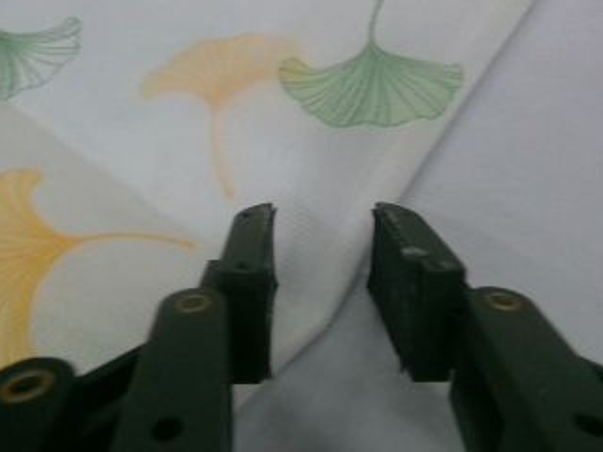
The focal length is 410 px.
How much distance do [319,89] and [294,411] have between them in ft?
0.36

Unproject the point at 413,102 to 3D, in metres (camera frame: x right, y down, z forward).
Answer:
(0.038, -0.042, 0.138)

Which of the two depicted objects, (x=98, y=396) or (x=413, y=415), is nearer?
(x=98, y=396)

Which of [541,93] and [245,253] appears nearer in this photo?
[245,253]

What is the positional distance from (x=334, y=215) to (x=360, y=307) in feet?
0.09

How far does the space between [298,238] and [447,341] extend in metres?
0.06

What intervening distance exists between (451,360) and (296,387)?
0.04 metres

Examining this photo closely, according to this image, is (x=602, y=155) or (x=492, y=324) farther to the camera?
(x=602, y=155)

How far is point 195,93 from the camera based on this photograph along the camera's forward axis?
164mm

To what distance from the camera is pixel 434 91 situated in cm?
14.6

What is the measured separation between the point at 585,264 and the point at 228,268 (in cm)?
10.9

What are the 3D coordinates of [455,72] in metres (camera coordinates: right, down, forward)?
(0.056, -0.056, 0.148)

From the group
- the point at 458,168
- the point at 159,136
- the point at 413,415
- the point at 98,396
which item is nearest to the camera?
the point at 98,396

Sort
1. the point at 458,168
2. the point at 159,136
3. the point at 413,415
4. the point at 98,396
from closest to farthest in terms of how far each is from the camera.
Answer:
1. the point at 98,396
2. the point at 413,415
3. the point at 458,168
4. the point at 159,136

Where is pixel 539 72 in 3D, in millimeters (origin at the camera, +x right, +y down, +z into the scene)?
(85, -55, 145)

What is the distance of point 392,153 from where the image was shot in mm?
127

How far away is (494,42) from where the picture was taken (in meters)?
0.15

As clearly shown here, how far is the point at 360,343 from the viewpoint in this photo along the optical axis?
104 millimetres

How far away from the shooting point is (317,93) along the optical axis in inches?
6.01

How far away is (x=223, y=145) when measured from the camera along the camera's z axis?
15.2cm

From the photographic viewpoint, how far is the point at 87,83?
170 millimetres

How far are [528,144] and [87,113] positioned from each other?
0.17 meters

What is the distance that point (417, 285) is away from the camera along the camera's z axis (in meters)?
0.08
